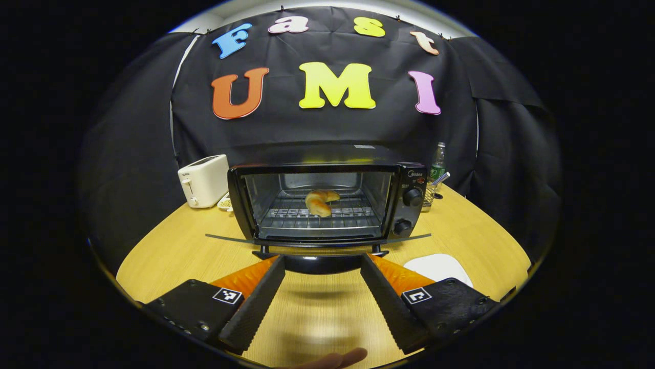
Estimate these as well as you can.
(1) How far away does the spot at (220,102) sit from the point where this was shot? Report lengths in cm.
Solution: 52.1cm
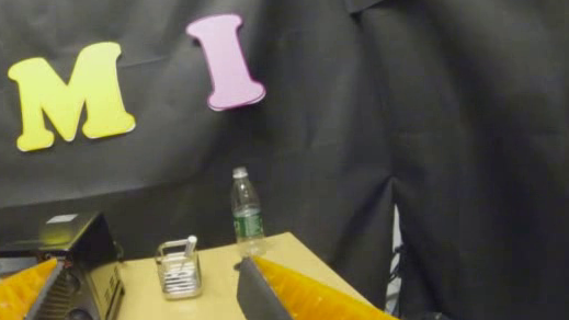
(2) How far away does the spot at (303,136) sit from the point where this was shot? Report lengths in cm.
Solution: 101.2cm
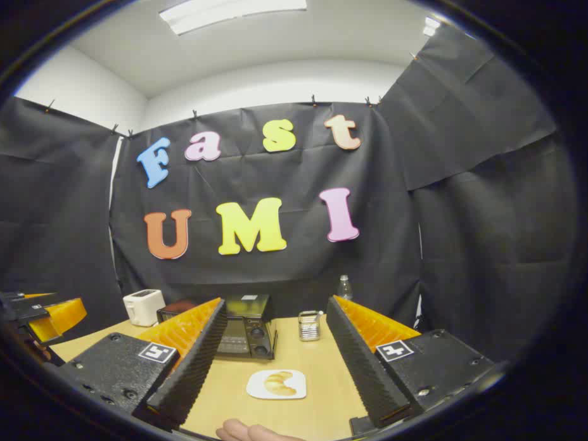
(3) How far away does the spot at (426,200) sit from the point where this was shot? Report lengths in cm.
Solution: 86.1cm
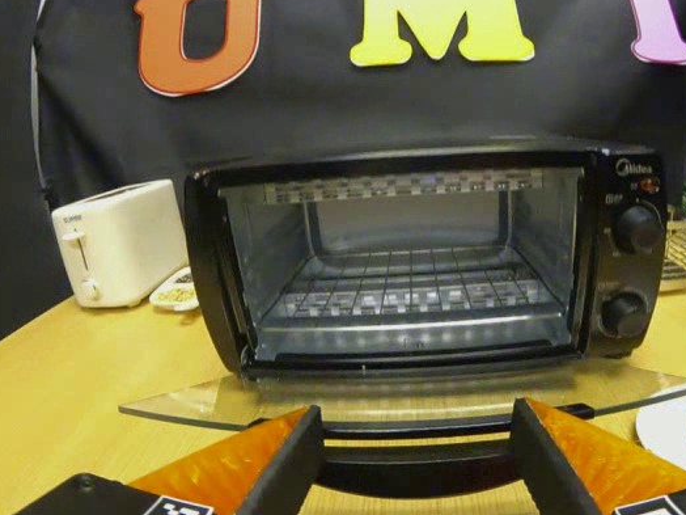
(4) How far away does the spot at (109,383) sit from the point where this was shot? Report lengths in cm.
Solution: 31.9cm
